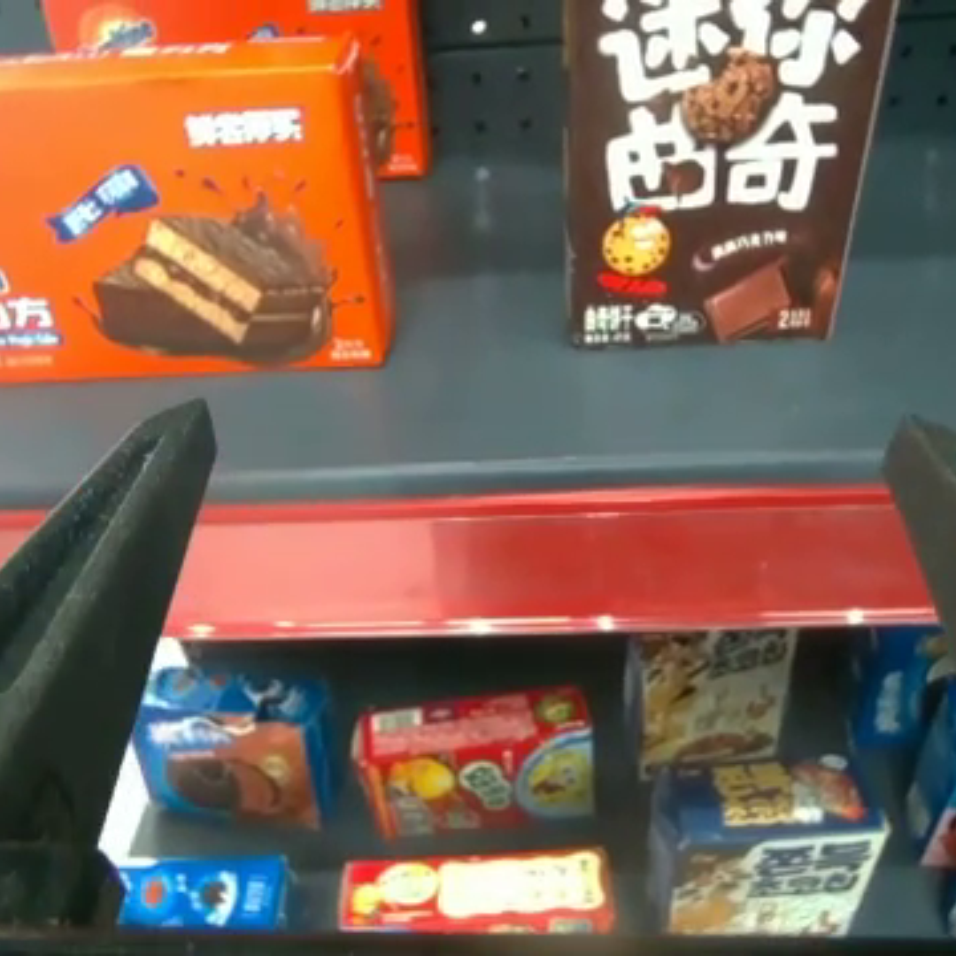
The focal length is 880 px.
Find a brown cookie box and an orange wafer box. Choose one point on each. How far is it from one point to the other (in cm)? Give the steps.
Brown cookie box: pixel (726, 163), depth ~ 26.1 cm
Orange wafer box: pixel (86, 216), depth ~ 26.8 cm
Gap in the image plane ~ 19.6 cm
Depth gap = 26.8 - 26.1 = 0.7 cm
Straight-line distance = sqrt(gap in the image plane**2 + depth gap**2) = sqrt(19.6**2 + 0.7**2) = 19.6 cm
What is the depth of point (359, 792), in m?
0.587
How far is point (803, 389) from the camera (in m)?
0.280
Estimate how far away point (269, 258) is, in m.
0.274
